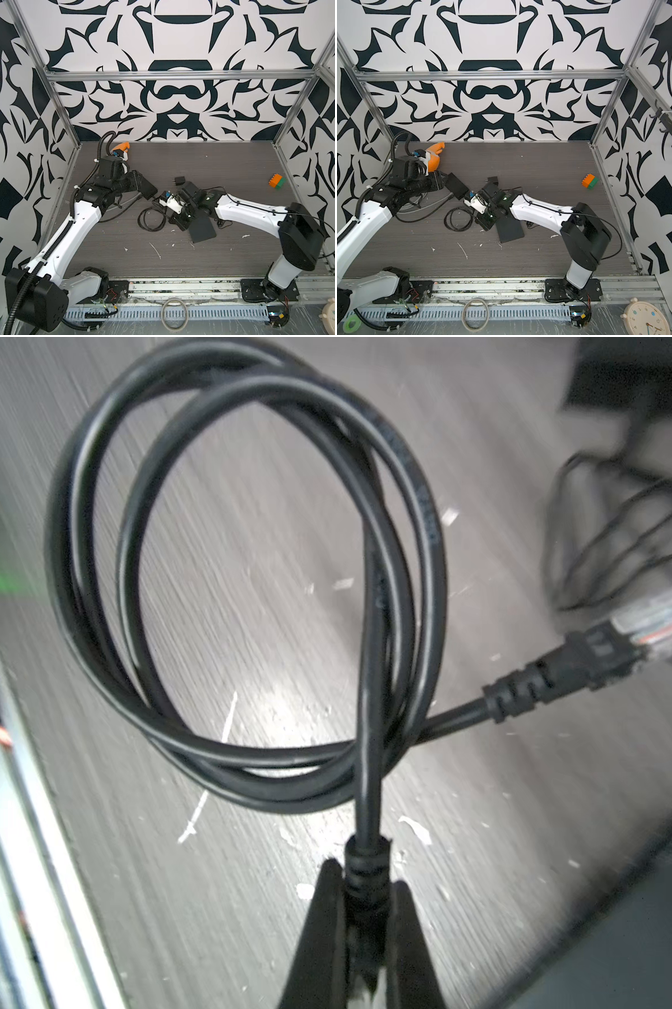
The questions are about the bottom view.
Input: Please estimate how far the spot at <382, 969> lies from the plug at <363, 983>. Tell me briefly.
Output: It's about 4 millimetres.
Input: how much deeper in the frame is the spot at <100, 908> than the spot at <474, 995>
Tell me briefly.
Output: 69 millimetres, approximately.
Input: Please report the distance between the lens and the plug at <363, 983>. Tell me briefly.
Output: It's roughly 62 millimetres from the lens.
Input: How far from the camera would you say the spot at <274, 630> is? Tell me briefly.
Output: 203 millimetres, roughly.
Input: Which lies at the greater depth: the spot at <262, 574> or the spot at <382, 969>? Tell me briefly.
Output: The farther one is the spot at <262, 574>.
Input: What is the Euclidean distance between the spot at <474, 995> and the spot at <281, 612>? Tell me briefly.
Output: Approximately 185 millimetres.
